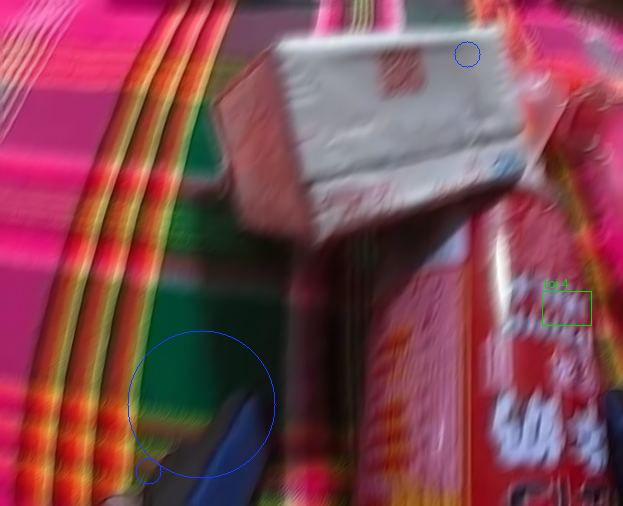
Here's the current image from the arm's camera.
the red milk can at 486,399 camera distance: 86 mm
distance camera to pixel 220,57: 197 mm
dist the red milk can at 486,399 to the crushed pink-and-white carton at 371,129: 51 mm
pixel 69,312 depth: 135 mm
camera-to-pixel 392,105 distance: 95 mm
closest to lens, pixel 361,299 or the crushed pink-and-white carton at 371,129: The crushed pink-and-white carton at 371,129
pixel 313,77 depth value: 92 mm
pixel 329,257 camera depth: 154 mm
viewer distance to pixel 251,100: 104 mm
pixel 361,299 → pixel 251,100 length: 66 mm
